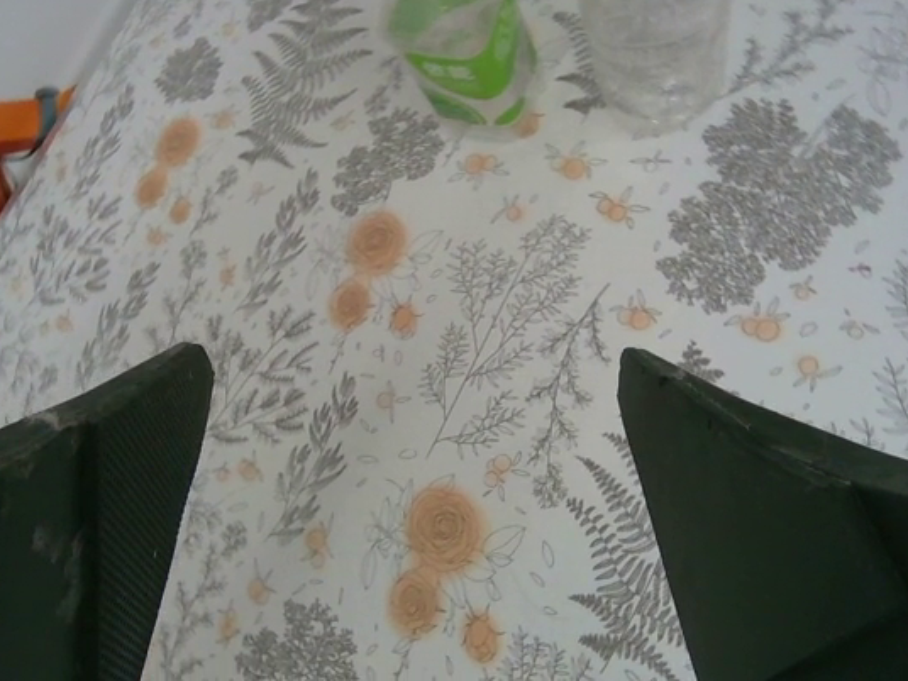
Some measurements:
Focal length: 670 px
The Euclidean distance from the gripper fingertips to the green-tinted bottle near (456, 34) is 206 mm.
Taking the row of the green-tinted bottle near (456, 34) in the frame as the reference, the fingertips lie below it.
